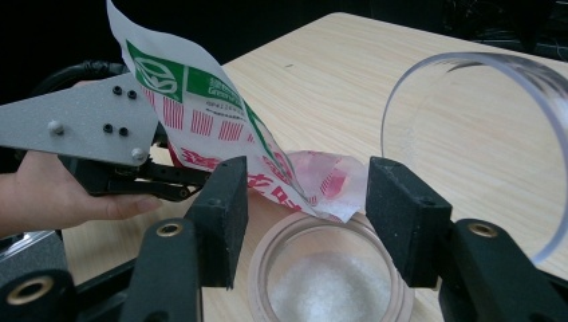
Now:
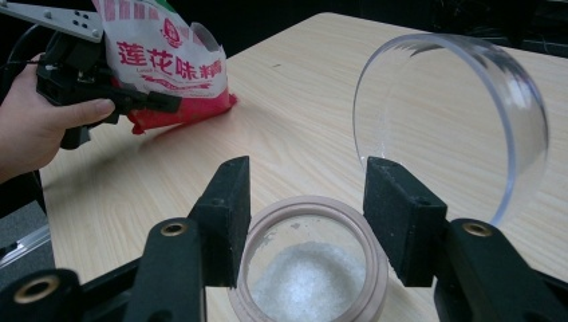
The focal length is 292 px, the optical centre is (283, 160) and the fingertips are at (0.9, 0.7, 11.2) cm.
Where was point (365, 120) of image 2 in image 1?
[393, 130]
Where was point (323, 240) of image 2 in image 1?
[341, 251]
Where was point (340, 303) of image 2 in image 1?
[360, 317]
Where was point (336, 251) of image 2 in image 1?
[354, 262]
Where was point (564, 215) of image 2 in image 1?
out of view
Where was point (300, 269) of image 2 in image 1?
[319, 280]
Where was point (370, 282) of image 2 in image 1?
[396, 300]
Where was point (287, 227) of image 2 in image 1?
[305, 237]
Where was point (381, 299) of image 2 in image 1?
[408, 319]
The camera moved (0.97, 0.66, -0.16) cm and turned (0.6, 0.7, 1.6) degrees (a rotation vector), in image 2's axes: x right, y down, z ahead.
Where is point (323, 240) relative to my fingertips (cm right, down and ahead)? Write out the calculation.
Same point in image 1: (341, 251)
Lens distortion: small
Corrected for the turn = (341, 251) rotated by (-0.6, -0.7, -1.6) degrees = (340, 253)
Parallax in x = 340 - 323 = 17 px
Pixels from centre = 340 - 283 = 57 px
Depth = (focal length × move right - pixels from centre × move ahead) / parallax = (292 × 0.97 - 57 × (-0.16)) / 17 = (283.24 - (-9.12)) / 17 = 292.36 / 17 = 17.2 cm
Right of the camera = (x - centre x) × depth / focal length = (323 - 283) × 17.2 / 292 = 2.4 cm
Down from the camera = (y - centre y) × depth / focal length = (240 - 160) × 17.2 / 292 = 4.7 cm
From the fingertips = (right, down, depth) - fingertips = (2.4, 4.7, 17.2) - (0.9, 0.7, 11.2) = (1.5, 4.0, 6.0) cm
Would closing now pinch that exact spot? no
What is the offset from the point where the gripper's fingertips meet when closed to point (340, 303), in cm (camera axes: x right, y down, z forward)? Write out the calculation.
Same point in image 1: (360, 317)
Lens distortion: small
Corrected for the turn = (360, 317) rotated by (-0.6, -0.7, -1.6) degrees = (361, 318)
Parallax in x = 361 - 340 = 21 px
Pixels from centre = 361 - 283 = 78 px
Depth = (focal length × move right - pixels from centre × move ahead) / parallax = (292 × 0.97 - 78 × (-0.16)) / 21 = (283.24 - (-12.48)) / 21 = 295.72 / 21 = 14.1 cm
Right of the camera = (x - centre x) × depth / focal length = (340 - 283) × 14.1 / 292 = 2.8 cm
Down from the camera = (y - centre y) × depth / focal length = (303 - 160) × 14.1 / 292 = 6.9 cm
From the fingertips = (right, down, depth) - fingertips = (2.8, 6.9, 14.1) - (0.9, 0.7, 11.2) = (1.9, 6.2, 2.9) cm
Would closing now pinch that exact spot? no
